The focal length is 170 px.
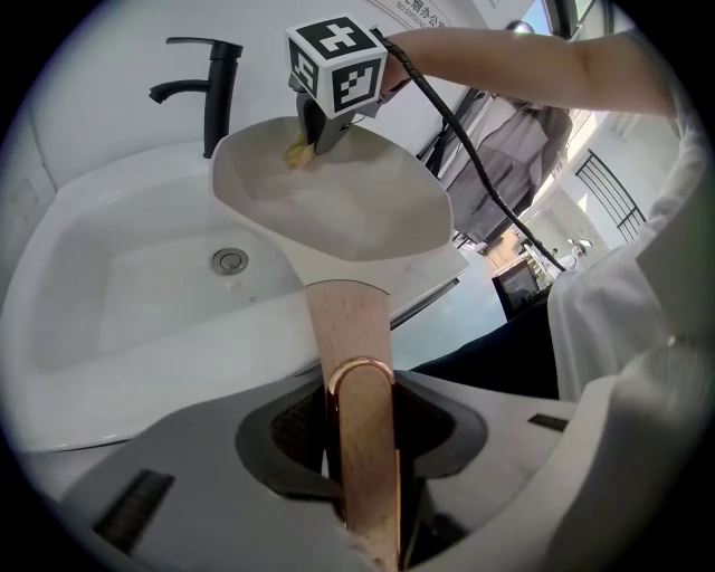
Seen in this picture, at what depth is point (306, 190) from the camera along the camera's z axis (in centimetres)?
25.6

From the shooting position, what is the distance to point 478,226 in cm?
56.4

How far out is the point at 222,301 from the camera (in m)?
0.202

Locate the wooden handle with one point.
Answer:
(348, 324)

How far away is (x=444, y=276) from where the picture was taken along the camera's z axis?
0.771 ft

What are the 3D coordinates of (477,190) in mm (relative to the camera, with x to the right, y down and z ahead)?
(466, -378, 529)

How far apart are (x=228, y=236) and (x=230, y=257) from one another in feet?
0.181

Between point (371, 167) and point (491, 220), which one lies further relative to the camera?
point (491, 220)

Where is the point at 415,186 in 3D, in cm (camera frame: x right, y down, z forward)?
(9.5, -17.1, 25.4)

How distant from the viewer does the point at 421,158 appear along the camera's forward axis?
18.20 inches

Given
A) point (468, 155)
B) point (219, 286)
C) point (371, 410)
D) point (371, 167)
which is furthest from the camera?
point (468, 155)

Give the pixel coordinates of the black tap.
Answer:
[212,88]

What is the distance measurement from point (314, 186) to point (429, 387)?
312 millimetres

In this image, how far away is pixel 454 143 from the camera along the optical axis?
0.505m

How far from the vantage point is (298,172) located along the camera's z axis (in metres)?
0.247

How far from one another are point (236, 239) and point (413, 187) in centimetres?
33.2

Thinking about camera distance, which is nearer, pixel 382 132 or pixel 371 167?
pixel 371 167

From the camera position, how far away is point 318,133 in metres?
0.195

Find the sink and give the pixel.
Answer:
(122, 302)

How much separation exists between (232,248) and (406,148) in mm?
536
